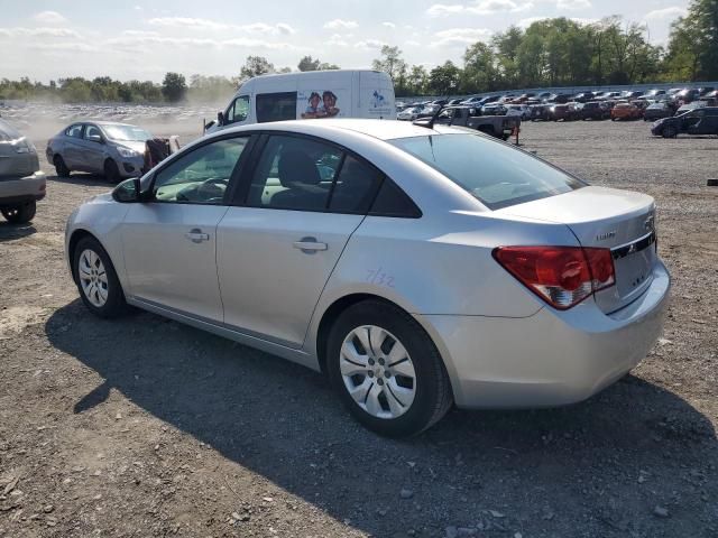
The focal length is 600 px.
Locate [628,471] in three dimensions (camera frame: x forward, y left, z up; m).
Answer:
(2.89, -1.30, -0.98)

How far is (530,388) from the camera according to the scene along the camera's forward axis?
9.07 feet

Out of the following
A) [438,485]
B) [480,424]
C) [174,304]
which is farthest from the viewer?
[174,304]

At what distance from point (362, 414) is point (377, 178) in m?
1.28

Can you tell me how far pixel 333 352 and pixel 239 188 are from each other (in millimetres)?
1275

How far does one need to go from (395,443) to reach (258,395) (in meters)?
1.02

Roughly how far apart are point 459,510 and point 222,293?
200cm

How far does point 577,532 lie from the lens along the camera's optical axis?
2.49 m

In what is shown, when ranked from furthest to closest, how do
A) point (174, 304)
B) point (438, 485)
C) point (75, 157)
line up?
1. point (75, 157)
2. point (174, 304)
3. point (438, 485)

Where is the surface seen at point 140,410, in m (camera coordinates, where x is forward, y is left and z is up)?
(3.59, 1.31, -0.85)

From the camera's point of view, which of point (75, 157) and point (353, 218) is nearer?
point (353, 218)

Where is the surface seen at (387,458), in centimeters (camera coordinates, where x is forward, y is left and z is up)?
(305, -15, -97)

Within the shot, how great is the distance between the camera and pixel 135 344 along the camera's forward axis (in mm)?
4566

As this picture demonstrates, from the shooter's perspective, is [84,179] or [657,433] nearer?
[657,433]

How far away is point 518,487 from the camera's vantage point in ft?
9.21

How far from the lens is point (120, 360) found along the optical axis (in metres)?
4.29

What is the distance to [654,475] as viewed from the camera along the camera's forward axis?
2.85m

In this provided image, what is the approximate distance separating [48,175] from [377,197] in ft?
53.9

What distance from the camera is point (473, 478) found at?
2889mm

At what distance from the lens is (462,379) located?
286cm

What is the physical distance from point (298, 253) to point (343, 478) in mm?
1216

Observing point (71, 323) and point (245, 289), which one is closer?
point (245, 289)

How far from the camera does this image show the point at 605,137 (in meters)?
28.3
